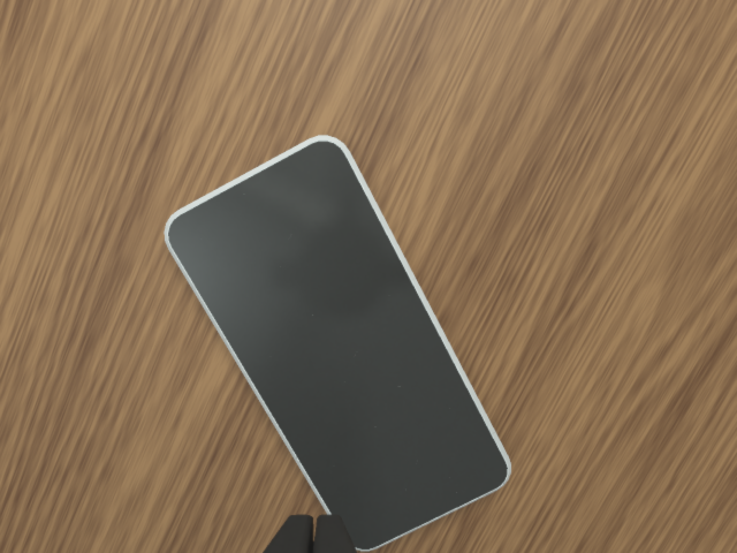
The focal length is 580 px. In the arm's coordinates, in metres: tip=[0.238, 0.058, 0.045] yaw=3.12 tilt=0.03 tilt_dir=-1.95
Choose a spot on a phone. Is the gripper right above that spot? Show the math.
Phone: pixel (339, 342)
Going straight down, the gripper lands at: (334, 365)
Gap right in the image: about 0.003 m
Gap up in the image: about 0.009 m
Image right, in the arm's axes = (cos(yaw), sin(yaw)) = (cos(3.12), sin(3.12)) = (-1.000, 0.022)
Image up, in the arm's axes = (-sin(yaw), cos(yaw)) = (-0.022, -1.000)
Move = gap right * image right + gap up * image up = 0.003 * (-1.000, 0.022) + 0.009 * (-0.022, -1.000) = (-0.003, -0.009) m
New position = tip + move = (0.238, 0.058) + (-0.003, -0.009) = (0.235, 0.049) m
Distance to move = sqrt((-0.003)^2 + (-0.009)^2) = 0.009 m
Lined up (within 0.02 m)? 0.009 < 0.02, so yes
